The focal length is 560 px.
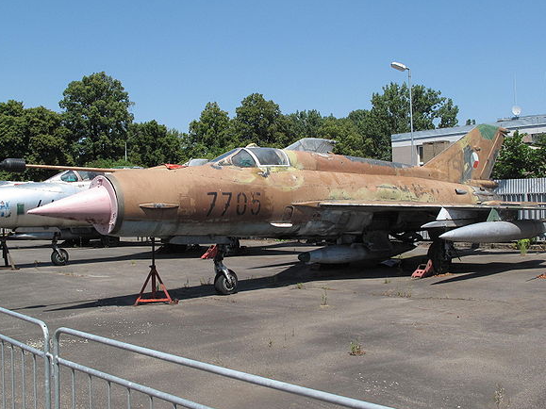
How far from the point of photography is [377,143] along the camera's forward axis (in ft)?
244

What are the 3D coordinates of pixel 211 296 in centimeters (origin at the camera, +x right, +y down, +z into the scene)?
(-121, 181, 1098)

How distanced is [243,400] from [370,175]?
10.1 m

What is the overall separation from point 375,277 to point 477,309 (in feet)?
14.8

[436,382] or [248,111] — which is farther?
[248,111]

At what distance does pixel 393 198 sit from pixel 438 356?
8.04 m

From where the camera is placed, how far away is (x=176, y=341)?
736cm

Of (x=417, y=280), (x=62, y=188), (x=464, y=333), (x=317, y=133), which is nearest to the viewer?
(x=464, y=333)

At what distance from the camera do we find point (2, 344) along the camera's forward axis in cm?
424

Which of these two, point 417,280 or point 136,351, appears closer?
point 136,351

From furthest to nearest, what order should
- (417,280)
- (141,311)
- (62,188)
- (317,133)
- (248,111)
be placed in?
(317,133) → (248,111) → (62,188) → (417,280) → (141,311)

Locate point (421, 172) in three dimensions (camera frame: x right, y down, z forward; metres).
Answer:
(4.36, -0.94, 16.48)

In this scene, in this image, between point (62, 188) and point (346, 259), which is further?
point (62, 188)

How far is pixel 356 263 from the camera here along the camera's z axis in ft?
52.2

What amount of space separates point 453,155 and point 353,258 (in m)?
6.19

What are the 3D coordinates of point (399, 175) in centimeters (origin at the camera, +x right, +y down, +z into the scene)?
(349, -80, 1542)

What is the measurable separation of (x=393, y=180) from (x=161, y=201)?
7.47 meters

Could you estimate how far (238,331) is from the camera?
7.91 m

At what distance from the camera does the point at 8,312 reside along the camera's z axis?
14.3 ft

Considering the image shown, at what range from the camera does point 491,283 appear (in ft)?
40.5

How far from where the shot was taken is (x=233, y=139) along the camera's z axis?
51401 mm

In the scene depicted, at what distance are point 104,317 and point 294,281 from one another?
5299 mm

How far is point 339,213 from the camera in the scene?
12753 mm
